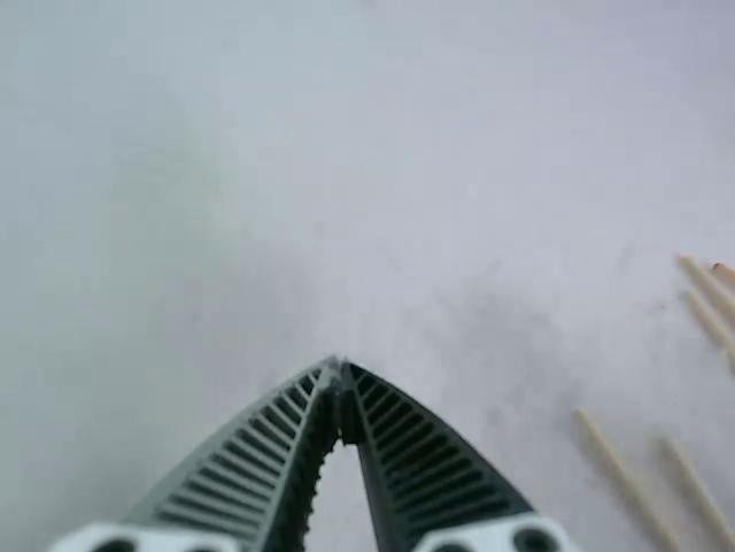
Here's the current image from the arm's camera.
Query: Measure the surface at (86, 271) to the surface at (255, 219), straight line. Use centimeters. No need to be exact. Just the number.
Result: 7
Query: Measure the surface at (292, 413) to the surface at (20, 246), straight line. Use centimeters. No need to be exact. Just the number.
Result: 17
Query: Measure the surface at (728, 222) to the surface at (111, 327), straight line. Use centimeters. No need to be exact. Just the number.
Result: 25
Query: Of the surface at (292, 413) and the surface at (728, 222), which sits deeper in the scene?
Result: surface at (728, 222)
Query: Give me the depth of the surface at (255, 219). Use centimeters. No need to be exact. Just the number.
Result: 22
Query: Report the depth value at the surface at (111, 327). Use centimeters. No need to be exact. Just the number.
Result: 21
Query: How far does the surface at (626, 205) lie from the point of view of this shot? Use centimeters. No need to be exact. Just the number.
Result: 22
